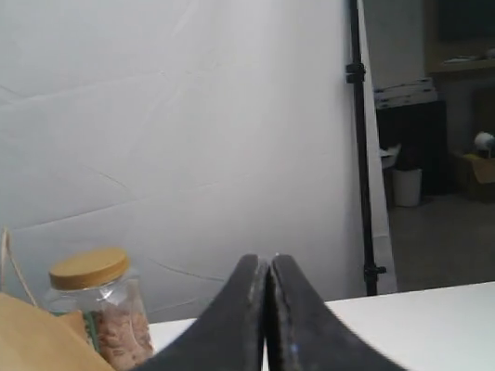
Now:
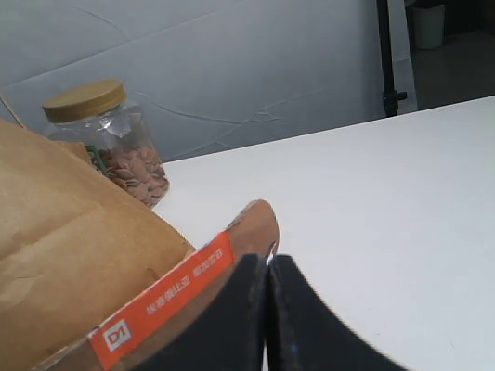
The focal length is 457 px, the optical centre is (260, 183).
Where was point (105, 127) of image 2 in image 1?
[105, 297]
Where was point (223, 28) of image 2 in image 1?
[221, 195]
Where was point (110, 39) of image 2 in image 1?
[117, 197]
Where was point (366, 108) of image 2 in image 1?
[349, 276]
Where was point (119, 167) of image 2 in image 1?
[109, 334]
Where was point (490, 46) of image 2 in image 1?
[465, 210]
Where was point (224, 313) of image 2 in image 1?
on the gripper
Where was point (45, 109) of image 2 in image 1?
[51, 276]
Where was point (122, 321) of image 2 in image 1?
out of view
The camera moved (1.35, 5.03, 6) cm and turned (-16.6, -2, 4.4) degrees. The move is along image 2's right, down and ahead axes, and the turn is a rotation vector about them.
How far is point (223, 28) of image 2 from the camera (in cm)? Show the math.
In image 1: (221, 195)
Lens distortion: small
Without the rotation = (221, 195) rotated by (16.6, 2, -4.4) degrees = (232, 62)
Disparity in y = 62 - 28 = 34 px
Pixels from centre = 62 - 183 = -121 px
Depth = (focal length * move down - pixels from centre * move ahead) / disparity = (457 * 5.03 - (-121) * 6) / 34 = (2298.71 - (-726)) / 34 = 3024.71 / 34 = 89.0 cm
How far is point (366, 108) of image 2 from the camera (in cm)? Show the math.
In image 1: (349, 276)
Lens distortion: small
Without the rotation = (349, 276) rotated by (16.6, 2, -4.4) degrees = (366, 135)
Disparity in y = 135 - 108 = 27 px
Pixels from centre = 135 - 183 = -48 px
Depth = (focal length * move down - pixels from centre * move ahead) / disparity = (457 * 5.03 - (-48) * 6) / 27 = (2298.71 - (-288)) / 27 = 2586.71 / 27 = 95.8 cm
